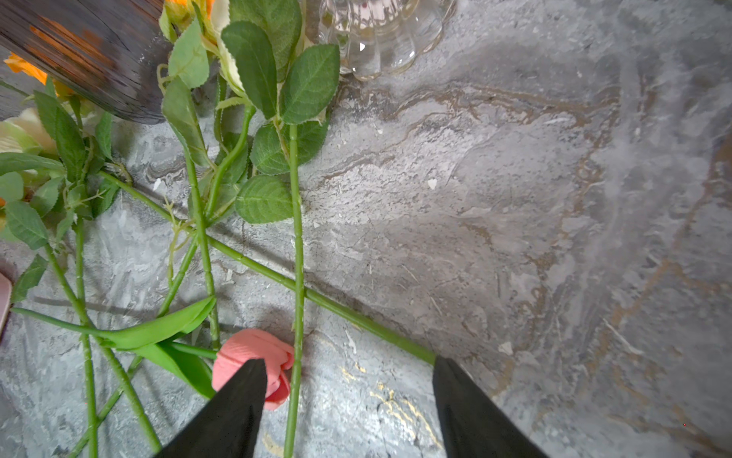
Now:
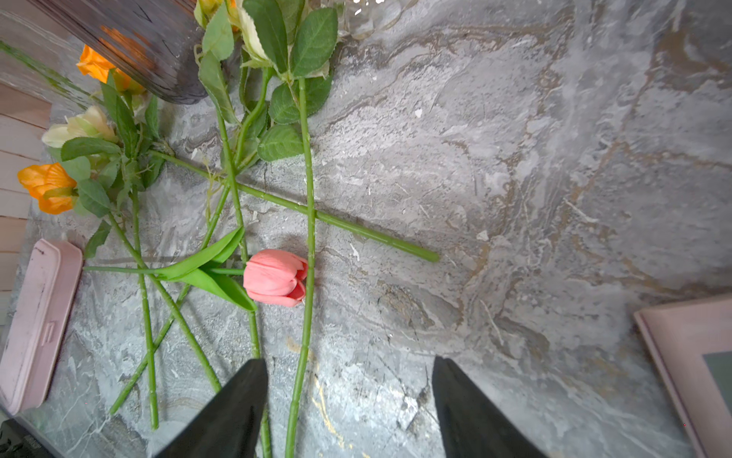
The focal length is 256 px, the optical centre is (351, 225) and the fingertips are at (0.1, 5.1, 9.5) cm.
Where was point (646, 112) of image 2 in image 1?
[702, 231]
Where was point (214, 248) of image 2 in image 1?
[176, 320]
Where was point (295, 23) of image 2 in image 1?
[287, 58]
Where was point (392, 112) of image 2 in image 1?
[401, 177]
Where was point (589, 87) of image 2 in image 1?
[637, 189]
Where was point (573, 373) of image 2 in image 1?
out of view
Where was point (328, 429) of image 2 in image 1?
out of view
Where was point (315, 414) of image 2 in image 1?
out of view
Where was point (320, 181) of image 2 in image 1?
[311, 247]
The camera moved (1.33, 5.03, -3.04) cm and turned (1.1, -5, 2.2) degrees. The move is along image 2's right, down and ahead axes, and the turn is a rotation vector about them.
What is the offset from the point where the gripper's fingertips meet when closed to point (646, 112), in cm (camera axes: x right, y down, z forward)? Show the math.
Match in image 1: (702, 231)
Lens distortion: small
Corrected for the turn = (702, 231) rotated by (-1.1, 5, -2.2) degrees = (775, 221)
Shift in x = 775 - 646 = 129 px
Pixels from centre = 775 - 351 = 424 px
Depth = (focal length * move right - pixels from centre * move ahead) / shift = (256 * 1.33 - 424 * (-3.04)) / 129 = (340.48 - (-1288.96)) / 129 = 1629.44 / 129 = 12.6 cm
Right of the camera: about 14.6 cm
Down from the camera: about -5.2 cm
Offset = (right, down, depth) - fingertips = (14.6, -5.2, 12.6) - (0.1, 5.1, 9.5) = (14.5, -10.3, 3.1) cm
Would the fingertips close on that exact spot? no
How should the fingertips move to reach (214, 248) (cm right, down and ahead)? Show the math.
Match in image 1: (176, 320)
Lens distortion: small
Corrected for the turn = (176, 320) rotated by (-1.1, 5, -2.2) degrees = (209, 326)
Shift in y = 326 - 248 = 78 px
Pixels from centre = 326 - 225 = 101 px
Depth = (focal length * move down - pixels from centre * move ahead) / shift = (256 * 5.03 - 101 * (-3.04)) / 78 = (1287.68 - (-307.04)) / 78 = 1594.72 / 78 = 20.4 cm
Right of the camera = (x - centre x) * depth / focal length = (214 - 351) * 20.4 / 256 = -10.9 cm
Down from the camera = (y - centre y) * depth / focal length = (248 - 225) * 20.4 / 256 = 1.8 cm
Offset = (right, down, depth) - fingertips = (-10.9, 1.8, 20.4) - (0.1, 5.1, 9.5) = (-11.0, -3.3, 10.9) cm
Would the fingertips close on that exact spot? no
